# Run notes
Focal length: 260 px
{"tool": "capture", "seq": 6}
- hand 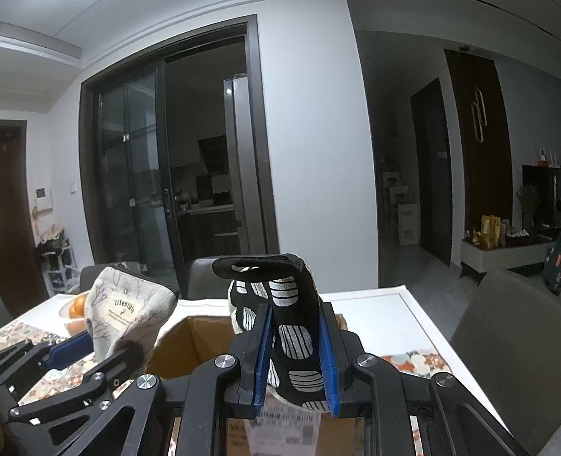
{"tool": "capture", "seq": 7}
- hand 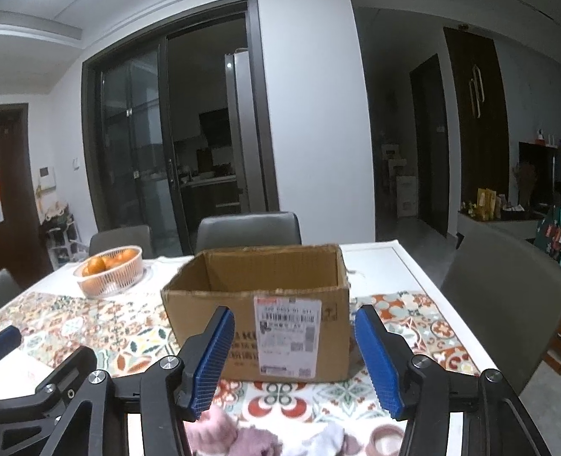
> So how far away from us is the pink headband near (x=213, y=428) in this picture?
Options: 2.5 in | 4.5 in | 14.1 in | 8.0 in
8.0 in
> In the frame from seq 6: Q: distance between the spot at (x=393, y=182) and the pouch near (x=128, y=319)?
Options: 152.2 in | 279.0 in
152.2 in
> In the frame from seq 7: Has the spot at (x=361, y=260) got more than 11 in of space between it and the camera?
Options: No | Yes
Yes
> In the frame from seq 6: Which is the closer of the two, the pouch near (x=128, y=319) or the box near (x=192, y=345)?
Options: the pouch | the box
the pouch
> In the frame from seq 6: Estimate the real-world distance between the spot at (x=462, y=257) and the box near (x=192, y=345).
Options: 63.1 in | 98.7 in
98.7 in
